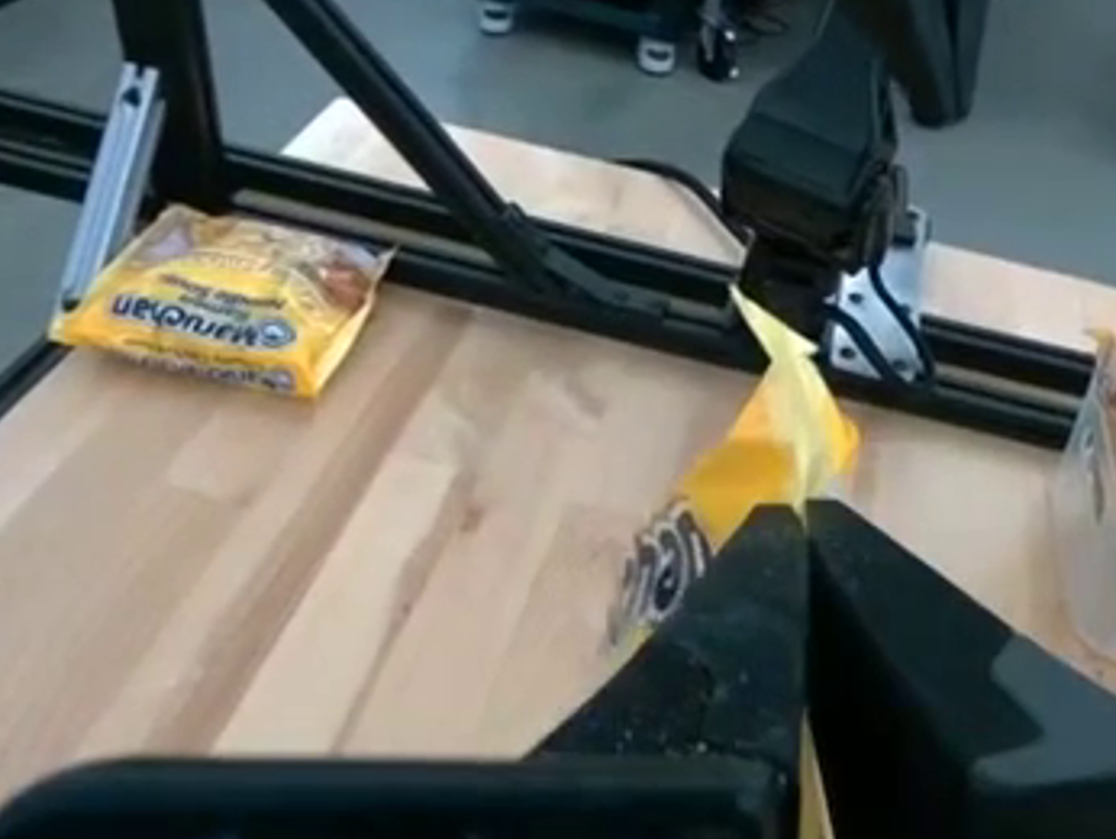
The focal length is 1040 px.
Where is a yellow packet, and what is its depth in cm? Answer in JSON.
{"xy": [227, 298], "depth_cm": 54.3}
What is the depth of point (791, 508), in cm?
10.5
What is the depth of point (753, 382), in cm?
60.8
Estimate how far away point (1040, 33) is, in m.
3.329
